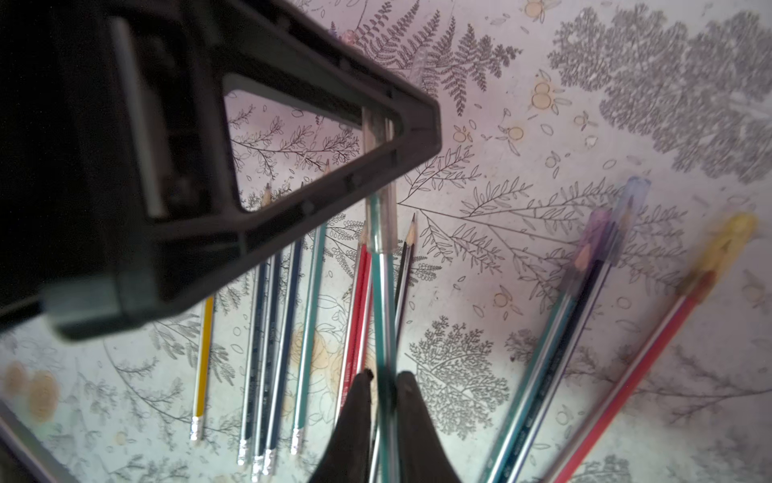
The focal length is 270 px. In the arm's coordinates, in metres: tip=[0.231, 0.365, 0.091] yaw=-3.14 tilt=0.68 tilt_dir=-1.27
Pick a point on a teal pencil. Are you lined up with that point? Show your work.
Teal pencil: at (382, 300)
Going straight down, the gripper lands at: (382, 392)
Offset right in the image ≈ 0.001 m
Offset up in the image ≈ 0.029 m
Image right, in the arm's axes = (cos(yaw), sin(yaw)) = (cos(-3.14), sin(-3.14)) = (-1.000, -0.002)
Image up, in the arm's axes = (-sin(yaw), cos(yaw)) = (0.002, -1.000)
Move = offset right × image right + offset up × image up = 0.001 × (-1.000, -0.002) + 0.029 × (0.002, -1.000) = (-0.001, -0.029) m
New position = tip + move = (0.231, 0.365) + (-0.001, -0.029) = (0.230, 0.336) m
Distance to move = √((-0.001)² + (-0.029)²) = 0.029 m
Lined up (within 0.02 m)? 0.029 ≥ 0.02, so no
